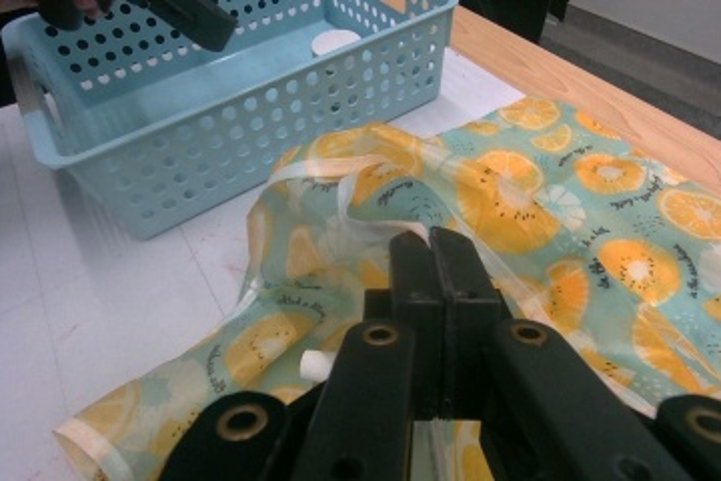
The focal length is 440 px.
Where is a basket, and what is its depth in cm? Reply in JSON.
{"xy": [187, 155], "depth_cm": 26.7}
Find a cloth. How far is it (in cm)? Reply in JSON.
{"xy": [625, 259], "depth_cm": 25.2}
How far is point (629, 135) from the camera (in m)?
0.365
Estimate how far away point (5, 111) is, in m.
0.405
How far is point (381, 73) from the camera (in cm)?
31.4
